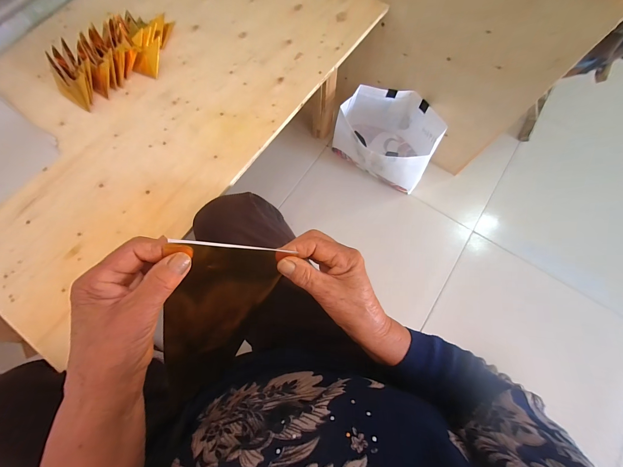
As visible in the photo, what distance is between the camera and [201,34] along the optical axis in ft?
2.033

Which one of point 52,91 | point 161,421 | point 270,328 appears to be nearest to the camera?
point 161,421

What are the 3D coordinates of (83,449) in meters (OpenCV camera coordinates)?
(-0.160, 0.152, 0.186)

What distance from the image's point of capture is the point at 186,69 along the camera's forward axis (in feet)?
1.925

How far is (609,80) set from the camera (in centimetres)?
100.5

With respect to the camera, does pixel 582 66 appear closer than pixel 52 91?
No

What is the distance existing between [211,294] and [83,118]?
0.498m

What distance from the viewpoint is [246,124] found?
1.774 feet

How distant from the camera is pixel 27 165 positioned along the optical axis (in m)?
0.512

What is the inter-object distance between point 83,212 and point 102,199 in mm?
40

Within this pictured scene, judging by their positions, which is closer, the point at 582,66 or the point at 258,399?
the point at 258,399

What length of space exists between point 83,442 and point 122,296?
0.341ft

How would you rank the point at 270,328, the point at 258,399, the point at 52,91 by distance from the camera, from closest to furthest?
the point at 258,399
the point at 270,328
the point at 52,91

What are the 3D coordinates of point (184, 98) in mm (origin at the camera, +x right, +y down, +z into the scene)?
(-271, -289, 565)

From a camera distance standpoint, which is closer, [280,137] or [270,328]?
[270,328]

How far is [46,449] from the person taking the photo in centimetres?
19.1

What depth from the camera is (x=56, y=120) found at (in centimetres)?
55.1

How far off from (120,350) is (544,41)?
859 millimetres

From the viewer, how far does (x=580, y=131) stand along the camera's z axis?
1162 mm

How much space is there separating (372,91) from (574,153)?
1.089 meters

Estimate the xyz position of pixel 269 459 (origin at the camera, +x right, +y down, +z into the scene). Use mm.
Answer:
(-31, 167, 195)

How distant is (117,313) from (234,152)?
1.309 ft

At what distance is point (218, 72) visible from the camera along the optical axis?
1.922ft
